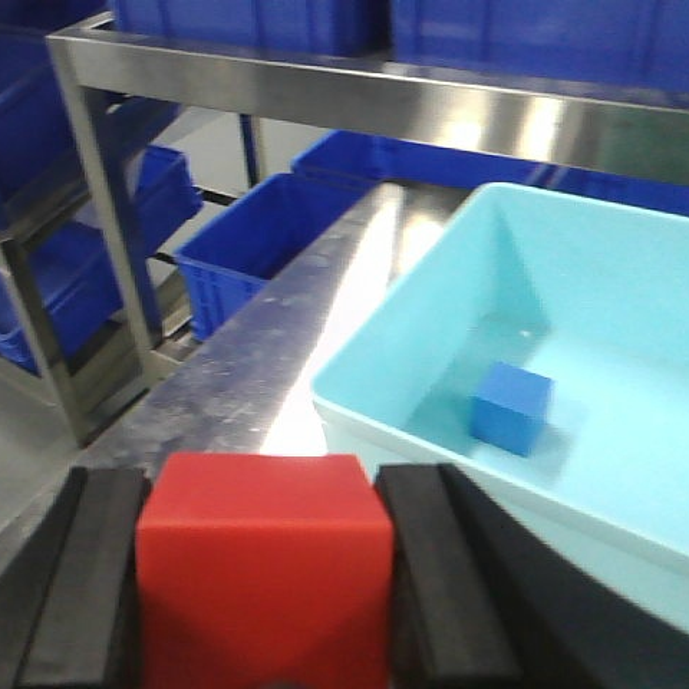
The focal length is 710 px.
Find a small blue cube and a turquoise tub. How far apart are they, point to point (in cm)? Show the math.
Small blue cube: pixel (514, 406), depth ~ 39.7 cm
Turquoise tub: pixel (447, 317), depth ~ 46.1 cm
Difference in the image plane ~ 5.4 cm
Depth difference = 46.1 - 39.7 = 6.4 cm
Total distance = sqrt(difference in the image plane**2 + depth difference**2) = sqrt(5.4**2 + 6.4**2) = 8.4 cm
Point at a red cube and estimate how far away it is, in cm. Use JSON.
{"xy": [263, 551], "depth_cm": 9.4}
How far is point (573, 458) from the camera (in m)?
0.399
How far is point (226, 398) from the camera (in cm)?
47.3
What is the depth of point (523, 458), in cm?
40.3
